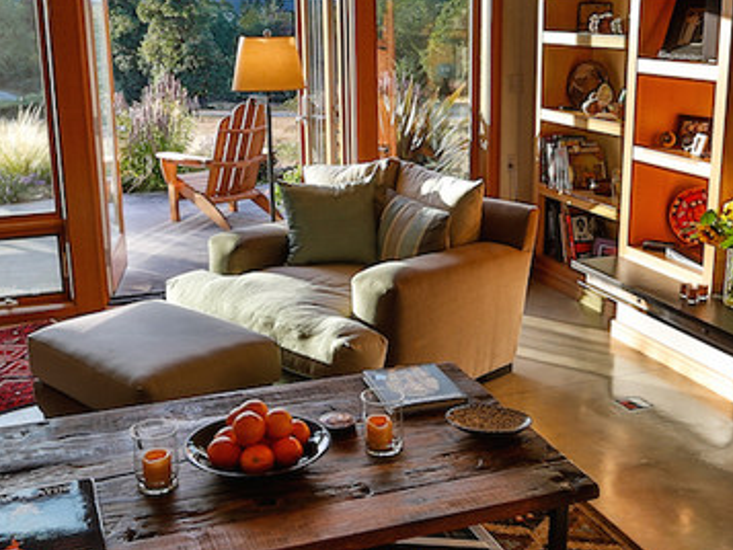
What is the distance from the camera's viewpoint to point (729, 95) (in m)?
3.94

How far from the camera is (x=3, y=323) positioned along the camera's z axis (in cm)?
509

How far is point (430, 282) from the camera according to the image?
144 inches

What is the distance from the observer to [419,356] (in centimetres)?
368

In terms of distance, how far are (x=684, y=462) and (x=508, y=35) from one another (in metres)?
3.09

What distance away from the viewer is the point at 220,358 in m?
3.29

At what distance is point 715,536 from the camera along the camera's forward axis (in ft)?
9.52

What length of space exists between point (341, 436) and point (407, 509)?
0.44m

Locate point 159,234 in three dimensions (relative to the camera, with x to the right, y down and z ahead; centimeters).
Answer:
(-153, -30, 735)

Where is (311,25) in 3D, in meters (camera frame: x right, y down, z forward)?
(-0.31, -1.49, 5.80)

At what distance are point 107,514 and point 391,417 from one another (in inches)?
31.6

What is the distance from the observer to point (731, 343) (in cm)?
369

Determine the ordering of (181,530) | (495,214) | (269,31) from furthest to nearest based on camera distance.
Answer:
(269,31) → (495,214) → (181,530)

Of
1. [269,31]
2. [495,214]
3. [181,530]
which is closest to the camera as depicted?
[181,530]

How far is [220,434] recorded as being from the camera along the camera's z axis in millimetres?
2443

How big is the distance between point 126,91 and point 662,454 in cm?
695

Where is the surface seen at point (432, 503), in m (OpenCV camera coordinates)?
(0.16, 0.53, 2.23)

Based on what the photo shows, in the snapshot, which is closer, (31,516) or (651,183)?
(31,516)

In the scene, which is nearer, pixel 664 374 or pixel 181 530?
pixel 181 530

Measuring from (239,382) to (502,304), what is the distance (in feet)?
3.97

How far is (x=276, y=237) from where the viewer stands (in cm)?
436

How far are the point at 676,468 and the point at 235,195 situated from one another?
4.46m
